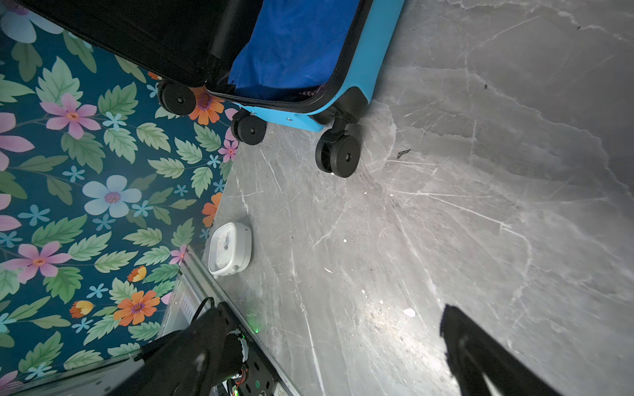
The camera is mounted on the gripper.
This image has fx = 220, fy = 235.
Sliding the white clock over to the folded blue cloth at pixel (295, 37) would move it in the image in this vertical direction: up.
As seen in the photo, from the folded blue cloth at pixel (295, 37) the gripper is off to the right.
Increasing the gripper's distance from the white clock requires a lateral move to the right.
